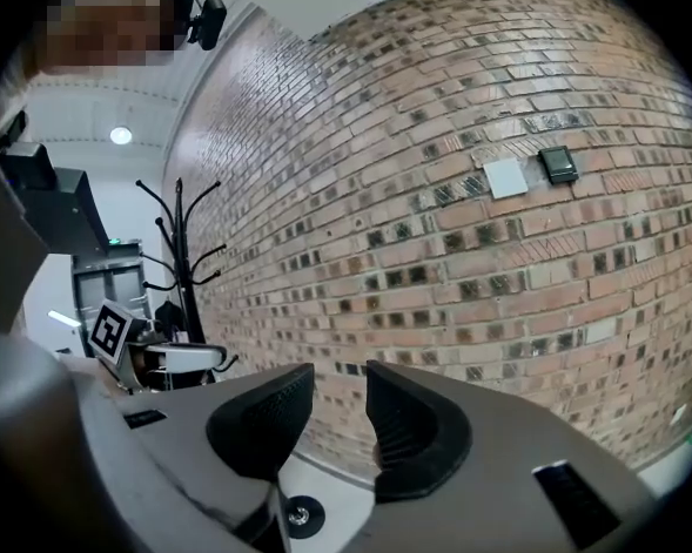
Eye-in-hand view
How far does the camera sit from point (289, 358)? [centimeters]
82.2
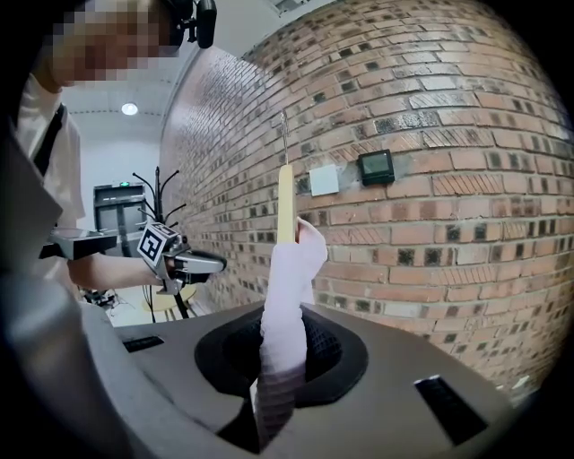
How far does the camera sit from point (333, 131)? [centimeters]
37.5
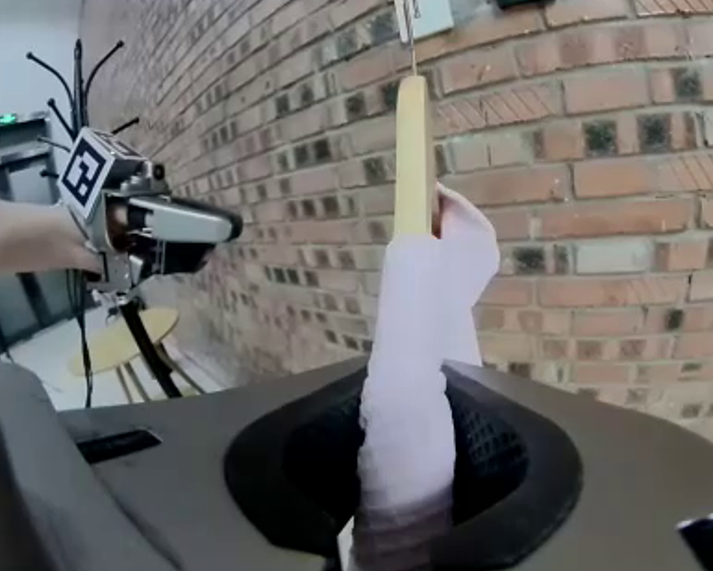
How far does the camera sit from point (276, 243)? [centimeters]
79.6
